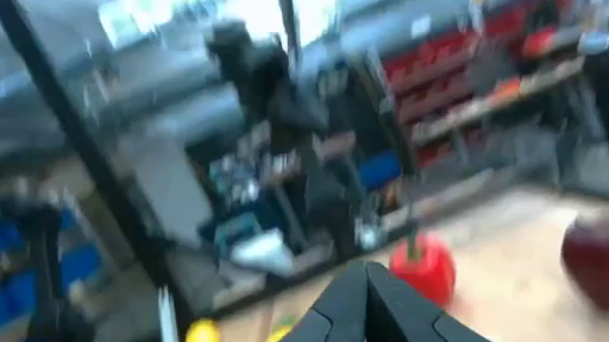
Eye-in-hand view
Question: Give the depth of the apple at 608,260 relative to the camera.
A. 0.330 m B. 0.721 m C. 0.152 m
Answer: A. 0.330 m

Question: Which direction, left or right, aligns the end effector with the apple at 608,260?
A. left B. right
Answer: B. right

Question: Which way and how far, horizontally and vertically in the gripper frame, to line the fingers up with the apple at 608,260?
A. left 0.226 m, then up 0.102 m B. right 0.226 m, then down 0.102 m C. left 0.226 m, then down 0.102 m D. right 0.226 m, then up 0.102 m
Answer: B. right 0.226 m, then down 0.102 m

